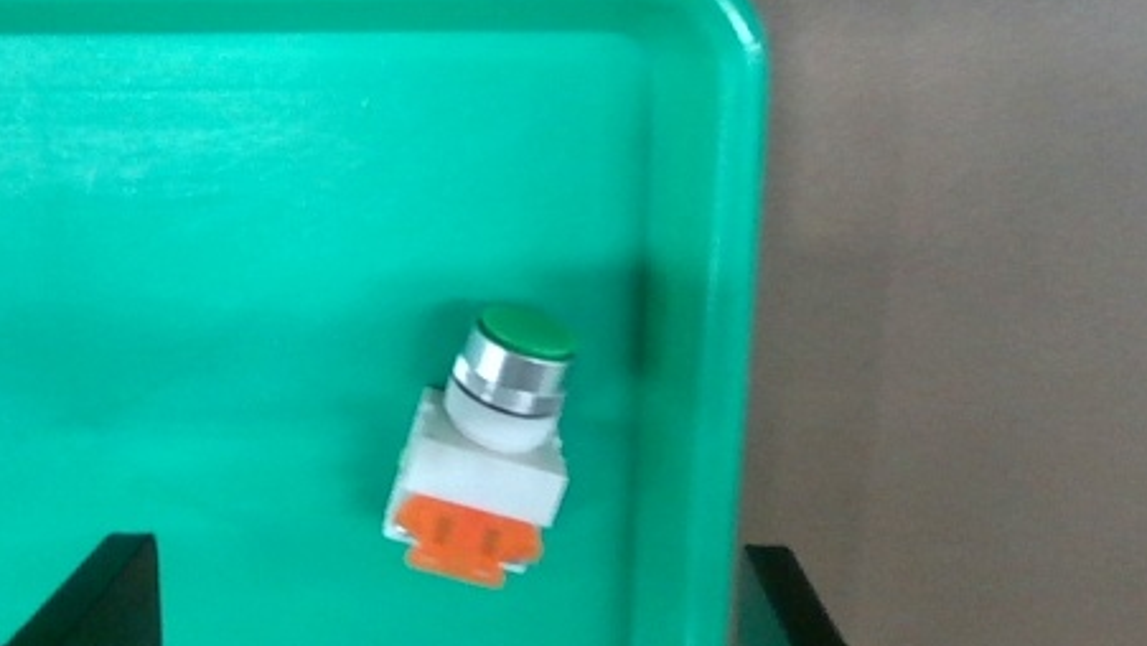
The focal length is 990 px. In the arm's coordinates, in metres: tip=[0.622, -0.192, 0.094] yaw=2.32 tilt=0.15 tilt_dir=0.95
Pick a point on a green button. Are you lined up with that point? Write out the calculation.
Green button: pixel (517, 329)
Spot straight below the gripper: (458, 419)
Gap right in the picture: about 0.014 m
Gap up in the picture: about 0.020 m
Picture right, in the arm's axes = (cos(yaw), sin(yaw)) = (cos(2.32), sin(2.32)) = (-0.681, 0.732)
Picture up, in the arm's axes = (-sin(yaw), cos(yaw)) = (-0.732, -0.681)
Move = gap right * picture right + gap up * picture up = 0.014 * (-0.681, 0.732) + 0.020 * (-0.732, -0.681) = (-0.024, -0.003) m
Target = tip + move = (0.622, -0.192) + (-0.024, -0.003) = (0.598, -0.195) m
Length of the move = sqrt((-0.024)^2 + (-0.003)^2) = 0.024 m
Lined up (within 0.02 m)? 0.024 >= 0.02, so no
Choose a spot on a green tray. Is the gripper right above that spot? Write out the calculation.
Green tray: pixel (87, 240)
Spot straight below the gripper: (458, 419)
Gap right in the picture: about -0.093 m
Gap up in the picture: about 0.040 m
Picture right, in the arm's axes = (cos(yaw), sin(yaw)) = (cos(2.32), sin(2.32)) = (-0.681, 0.732)
Picture up, in the arm's axes = (-sin(yaw), cos(yaw)) = (-0.732, -0.681)
Move = gap right * picture right + gap up * picture up = -0.093 * (-0.681, 0.732) + 0.040 * (-0.732, -0.681) = (0.034, -0.095) m
Target = tip + move = (0.622, -0.192) + (0.034, -0.095) = (0.656, -0.287) m
Length of the move = sqrt(0.034^2 + (-0.095)^2) = 0.101 m
Lined up (within 0.02 m)? 0.101 >= 0.02, so no
